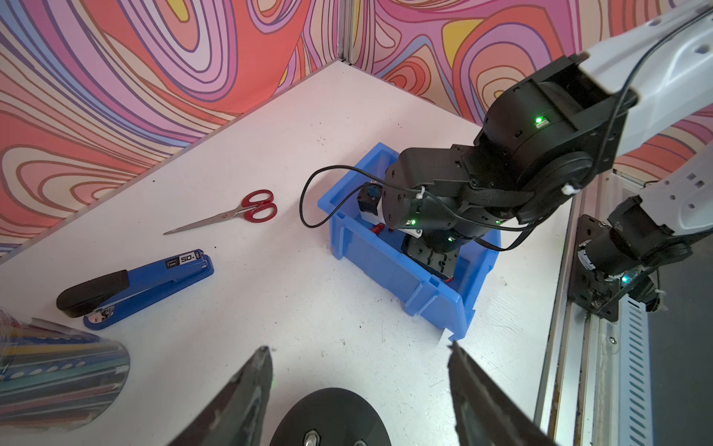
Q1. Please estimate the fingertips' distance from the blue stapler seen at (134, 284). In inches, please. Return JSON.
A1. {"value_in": 14.1}

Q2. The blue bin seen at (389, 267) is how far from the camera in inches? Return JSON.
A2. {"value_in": 12.8}

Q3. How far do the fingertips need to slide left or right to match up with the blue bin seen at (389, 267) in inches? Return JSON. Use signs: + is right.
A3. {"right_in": 1.6}

